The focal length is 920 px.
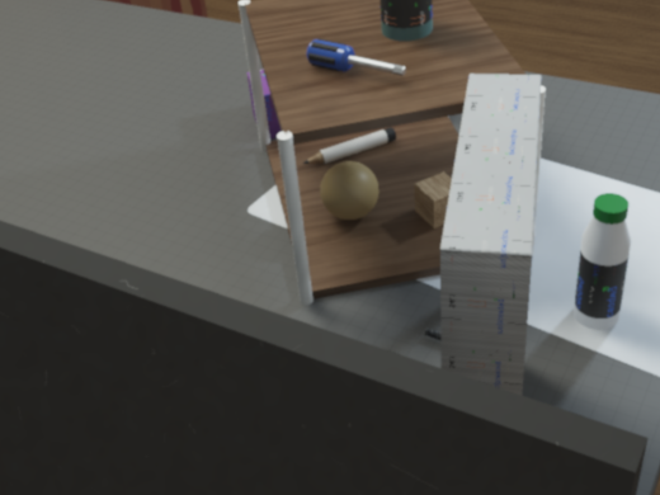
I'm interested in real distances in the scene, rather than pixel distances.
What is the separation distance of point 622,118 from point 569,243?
0.877 feet

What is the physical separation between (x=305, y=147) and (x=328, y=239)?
192 millimetres

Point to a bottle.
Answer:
(603,263)

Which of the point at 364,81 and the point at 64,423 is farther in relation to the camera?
the point at 364,81

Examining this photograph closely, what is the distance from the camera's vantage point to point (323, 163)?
115.2cm

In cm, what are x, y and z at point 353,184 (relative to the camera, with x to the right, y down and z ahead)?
(2.6, -7.0, 101.5)

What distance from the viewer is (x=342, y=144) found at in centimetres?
115.2

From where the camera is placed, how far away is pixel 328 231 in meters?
1.05

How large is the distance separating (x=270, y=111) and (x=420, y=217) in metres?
0.28

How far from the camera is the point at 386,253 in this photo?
1.01 meters

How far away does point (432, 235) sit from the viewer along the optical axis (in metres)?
1.03

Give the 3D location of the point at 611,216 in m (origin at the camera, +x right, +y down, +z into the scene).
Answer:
(0.251, -0.028, 0.832)

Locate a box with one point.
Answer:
(490, 231)

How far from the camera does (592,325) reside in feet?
2.99

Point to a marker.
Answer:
[353, 146]

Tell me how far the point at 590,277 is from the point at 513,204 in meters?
0.34

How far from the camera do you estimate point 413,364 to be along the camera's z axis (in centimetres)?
44.4

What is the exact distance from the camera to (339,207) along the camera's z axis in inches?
40.31

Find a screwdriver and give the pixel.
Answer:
(344,59)
